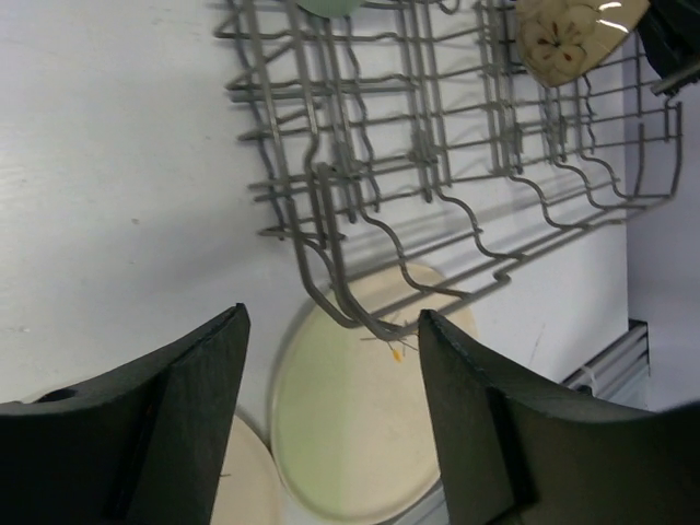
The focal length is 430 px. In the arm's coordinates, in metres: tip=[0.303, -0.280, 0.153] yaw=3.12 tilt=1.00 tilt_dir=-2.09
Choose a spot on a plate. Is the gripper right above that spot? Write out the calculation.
Plate: at (353, 445)
Spot straight below the gripper: (204, 284)
Error right in the picture ≈ 0.115 m
Error up in the picture ≈ -0.130 m
Picture right, in the arm's axes = (cos(yaw), sin(yaw)) = (cos(3.12), sin(3.12)) = (-1.000, 0.022)
Picture up, in the arm's axes = (-sin(yaw), cos(yaw)) = (-0.022, -1.000)
Move = error right · picture right + error up · picture up = 0.115 · (-1.000, 0.022) + (-0.130) · (-0.022, -1.000) = (-0.112, 0.133) m
New position = tip + move = (0.303, -0.280) + (-0.112, 0.133) = (0.191, -0.147) m
Distance to move = √((-0.112)² + 0.133²) = 0.174 m
Lined up (within 0.02 m)? 0.174 ≥ 0.02, so no
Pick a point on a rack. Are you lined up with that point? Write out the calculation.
Rack: at (427, 76)
Spot straight below the gripper: (204, 284)
Error right in the picture ≈ 0.177 m
Error up in the picture ≈ 0.164 m
Picture right, in the arm's axes = (cos(yaw), sin(yaw)) = (cos(3.12), sin(3.12)) = (-1.000, 0.022)
Picture up, in the arm's axes = (-sin(yaw), cos(yaw)) = (-0.022, -1.000)
Move = error right · picture right + error up · picture up = 0.177 · (-1.000, 0.022) + 0.164 · (-0.022, -1.000) = (-0.181, -0.160) m
New position = tip + move = (0.303, -0.280) + (-0.181, -0.160) = (0.122, -0.440) m
Distance to move = √((-0.181)² + (-0.160)²) = 0.242 m
Lined up (within 0.02 m)? 0.242 ≥ 0.02, so no
